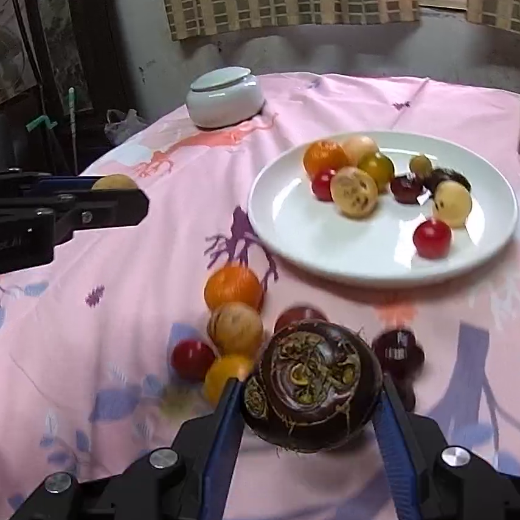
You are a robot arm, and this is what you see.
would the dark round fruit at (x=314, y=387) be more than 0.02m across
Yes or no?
Yes.

